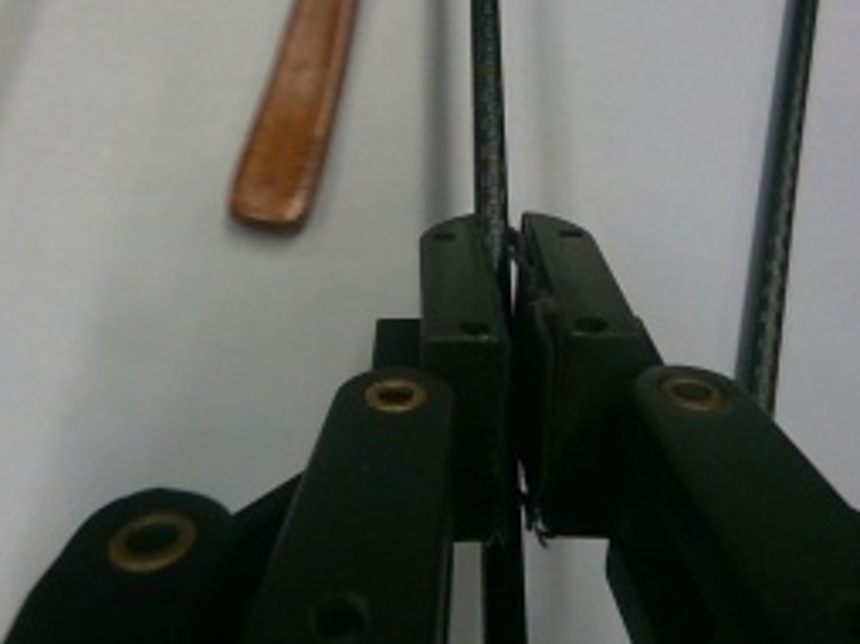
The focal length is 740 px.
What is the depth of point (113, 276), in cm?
14.3
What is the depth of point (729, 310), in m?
0.134
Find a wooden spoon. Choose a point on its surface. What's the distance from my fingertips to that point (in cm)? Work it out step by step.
Where the fingertips would meet: at (493, 304), depth ≈ 11.4 cm
Wooden spoon: at (282, 157), depth ≈ 14.2 cm
Ahead = object depth - fingertip depth = 14.2 - 11.4 = 2.8 cm
Right of the fingertips ≈ -3.8 cm
Down from the fingertips ≈ -2.6 cm
Straight-line distance = √(ahead² + right² + down²) = √(2.8² + (-3.8)² + (-2.6)²) = 5.4 cm
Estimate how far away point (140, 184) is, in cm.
14.9
